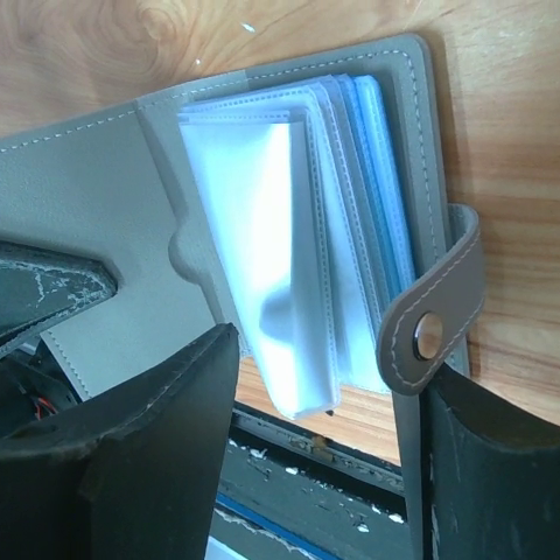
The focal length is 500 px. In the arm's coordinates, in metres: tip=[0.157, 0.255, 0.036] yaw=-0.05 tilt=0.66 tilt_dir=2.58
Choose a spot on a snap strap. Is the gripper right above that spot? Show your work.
Snap strap: pixel (432, 315)
Where the gripper would land: (312, 337)
Error right in the image: about 0.043 m
Error up in the image: about 0.036 m
Image right, in the arm's axes = (cos(yaw), sin(yaw)) = (cos(-0.05), sin(-0.05)) = (0.999, -0.050)
Image up, in the arm's axes = (-sin(yaw), cos(yaw)) = (0.050, 0.999)
Move = error right * image right + error up * image up = 0.043 * (0.999, -0.050) + 0.036 * (0.050, 0.999) = (0.045, 0.034) m
Target = tip + move = (0.157, 0.255) + (0.045, 0.034) = (0.202, 0.289) m
Distance to move = sqrt(0.045^2 + 0.034^2) = 0.056 m
Lined up (within 0.02 m)? 0.056 >= 0.02, so no
